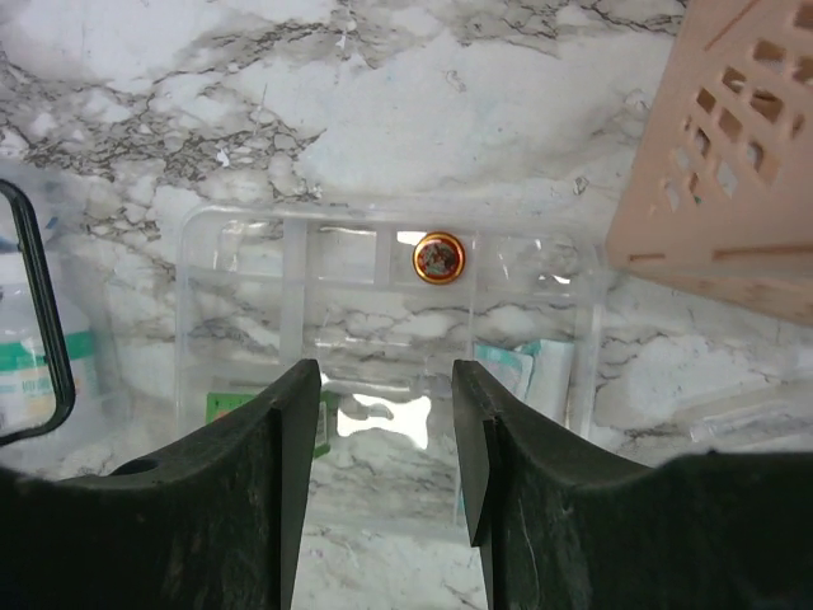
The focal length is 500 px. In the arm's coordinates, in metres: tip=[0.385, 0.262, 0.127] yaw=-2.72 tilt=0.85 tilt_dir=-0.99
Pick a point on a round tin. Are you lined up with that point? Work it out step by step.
Round tin: pixel (438, 257)
Where the gripper would land if lowered vertically: (430, 334)
Gap right in the picture ≈ 0.006 m
Gap up in the picture ≈ 0.038 m
Picture right, in the arm's axes = (cos(yaw), sin(yaw)) = (cos(-2.72), sin(-2.72)) = (-0.912, -0.409)
Picture up, in the arm's axes = (-sin(yaw), cos(yaw)) = (0.409, -0.912)
Move = gap right * picture right + gap up * picture up = 0.006 * (-0.912, -0.409) + 0.038 * (0.409, -0.912) = (0.010, -0.037) m
New position = tip + move = (0.385, 0.262) + (0.010, -0.037) = (0.395, 0.225) m
Distance to move = sqrt(0.010^2 + (-0.037)^2) = 0.038 m
Lined up (within 0.02 m)? 0.038 >= 0.02, so no
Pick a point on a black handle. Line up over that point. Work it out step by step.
Black handle: pixel (32, 248)
Where the gripper would land if lowered vertically: (430, 334)
Gap right in the picture ≈ -0.156 m
Gap up in the picture ≈ 0.041 m
Picture right, in the arm's axes = (cos(yaw), sin(yaw)) = (cos(-2.72), sin(-2.72)) = (-0.912, -0.409)
Picture up, in the arm's axes = (-sin(yaw), cos(yaw)) = (0.409, -0.912)
Move = gap right * picture right + gap up * picture up = -0.156 * (-0.912, -0.409) + 0.041 * (0.409, -0.912) = (0.159, 0.026) m
New position = tip + move = (0.385, 0.262) + (0.159, 0.026) = (0.544, 0.288) m
Distance to move = sqrt(0.159^2 + 0.026^2) = 0.161 m
Lined up already (within 0.02 m)? 0.161 >= 0.02, so no
